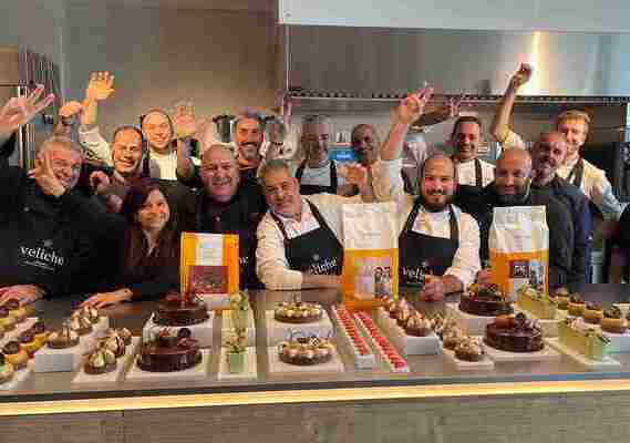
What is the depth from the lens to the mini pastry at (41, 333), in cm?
152.3
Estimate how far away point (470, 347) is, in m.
1.416
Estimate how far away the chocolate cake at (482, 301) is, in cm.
169.1
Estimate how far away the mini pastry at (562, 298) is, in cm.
184.0
